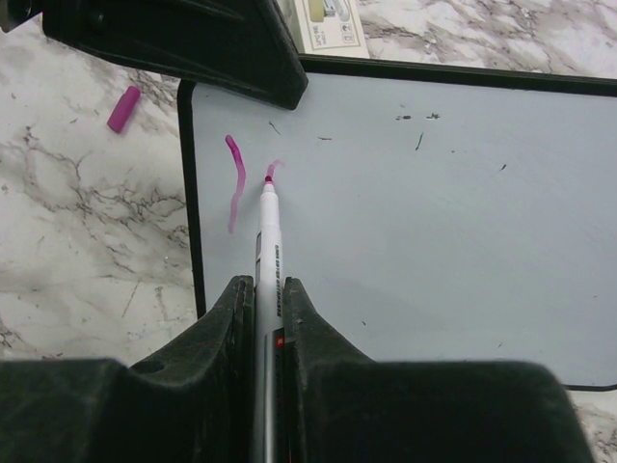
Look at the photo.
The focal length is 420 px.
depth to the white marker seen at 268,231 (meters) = 0.160
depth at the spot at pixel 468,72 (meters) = 0.164
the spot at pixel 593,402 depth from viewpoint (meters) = 0.334
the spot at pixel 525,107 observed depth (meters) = 0.176
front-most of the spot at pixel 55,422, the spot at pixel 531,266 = spot at pixel 55,422
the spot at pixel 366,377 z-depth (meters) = 0.037
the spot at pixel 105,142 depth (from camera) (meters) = 0.333
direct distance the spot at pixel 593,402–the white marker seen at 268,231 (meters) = 0.323
